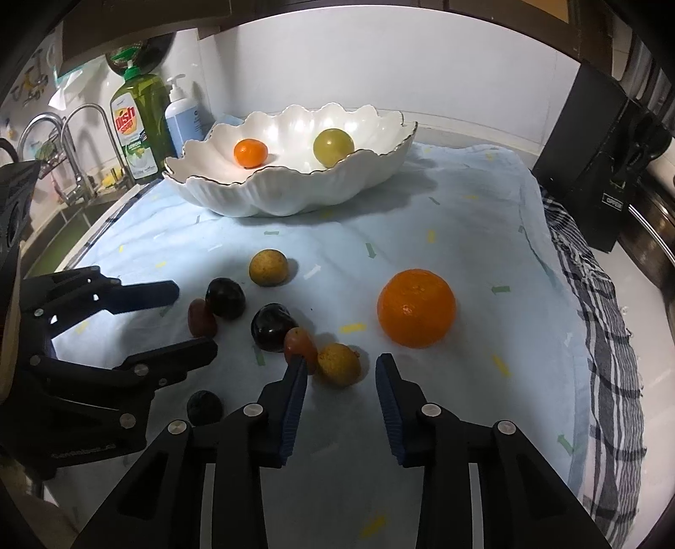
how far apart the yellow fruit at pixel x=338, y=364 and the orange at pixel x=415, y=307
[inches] 1.9
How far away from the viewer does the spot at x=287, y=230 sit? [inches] 8.5
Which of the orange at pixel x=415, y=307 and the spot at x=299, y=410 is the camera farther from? orange at pixel x=415, y=307
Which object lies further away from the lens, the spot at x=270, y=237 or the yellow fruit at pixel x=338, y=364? spot at x=270, y=237
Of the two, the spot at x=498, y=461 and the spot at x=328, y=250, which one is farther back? spot at x=328, y=250
